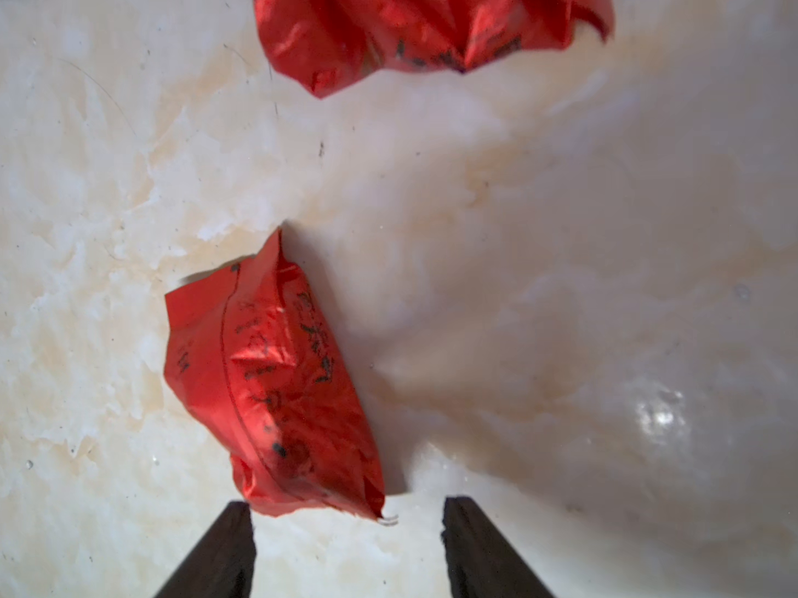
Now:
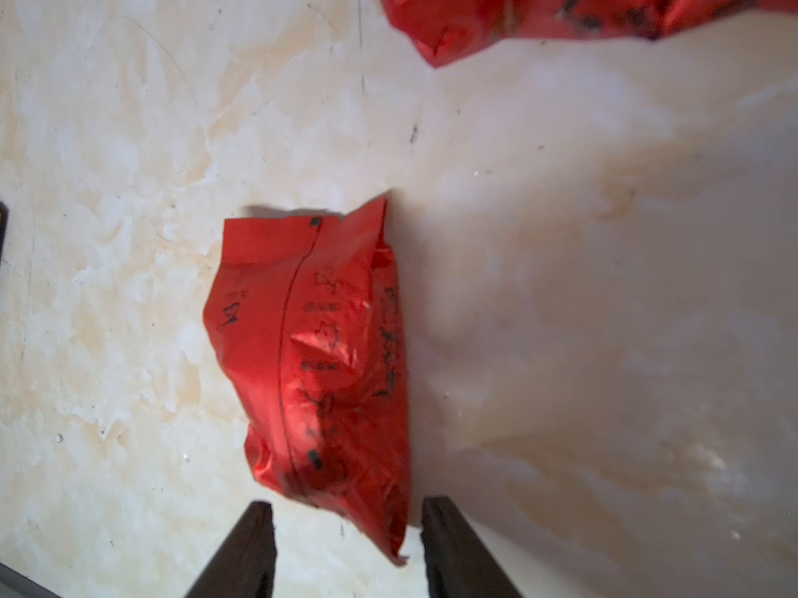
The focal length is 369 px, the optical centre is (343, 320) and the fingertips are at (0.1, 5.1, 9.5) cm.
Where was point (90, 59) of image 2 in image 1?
[31, 99]
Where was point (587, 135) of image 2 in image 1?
[450, 142]
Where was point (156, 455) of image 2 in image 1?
[127, 463]
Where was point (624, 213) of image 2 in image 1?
[483, 200]
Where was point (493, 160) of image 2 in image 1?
[384, 166]
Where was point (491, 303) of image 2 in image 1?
[397, 283]
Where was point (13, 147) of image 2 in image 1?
out of view
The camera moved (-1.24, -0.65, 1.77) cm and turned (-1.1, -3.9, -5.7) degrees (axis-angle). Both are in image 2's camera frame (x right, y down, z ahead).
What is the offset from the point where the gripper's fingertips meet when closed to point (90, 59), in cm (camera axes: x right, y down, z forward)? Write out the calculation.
Same point in image 1: (31, 99)
Lens distortion: small, but non-square pixels can throw off triangulation
Depth by eye ≈ 15.4 cm
Right of the camera ≈ -10.6 cm
Down from the camera ≈ -10.2 cm
From the fingertips = (right, down, depth) - fingertips = (-10.6, -10.2, 15.4) - (0.1, 5.1, 9.5) = (-10.7, -15.3, 5.9) cm
Would the fingertips close on that exact spot? no
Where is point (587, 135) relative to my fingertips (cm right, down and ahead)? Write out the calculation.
Same point in image 1: (450, 142)
Lens distortion: small
With the camera's turn undone = (450, 142) rotated by (1.1, 3.9, 5.7) degrees = (497, 142)
Parallax in x = 497 - 587 = -90 px
Pixels from centre = 497 - 343 = 154 px
Depth = (focal length × move right - pixels from centre × move ahead) / parallax = (369 × (-1.24) - 154 × 1.77) / (-90) = (-457.56 - 272.58) / (-90) = -730.14 / (-90) = 8.1 cm
Right of the camera ≈ 5.4 cm
Down from the camera ≈ -3.8 cm
From the fingertips = (right, down, depth) - fingertips = (5.4, -3.8, 8.1) - (0.1, 5.1, 9.5) = (5.3, -8.9, -1.4) cm
Would the fingertips close on that exact spot? no
